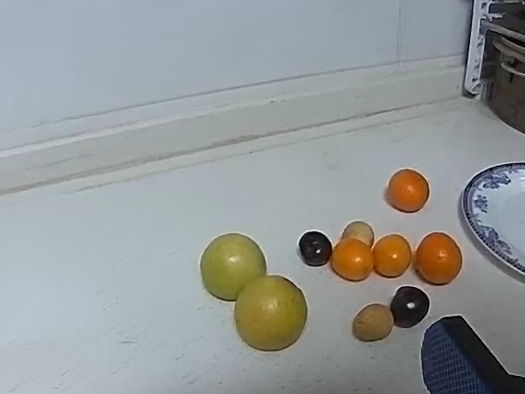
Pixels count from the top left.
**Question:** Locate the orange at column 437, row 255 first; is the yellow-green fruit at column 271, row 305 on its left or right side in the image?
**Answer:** Left.

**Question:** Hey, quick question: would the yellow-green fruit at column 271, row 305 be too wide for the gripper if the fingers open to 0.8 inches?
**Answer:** Yes.

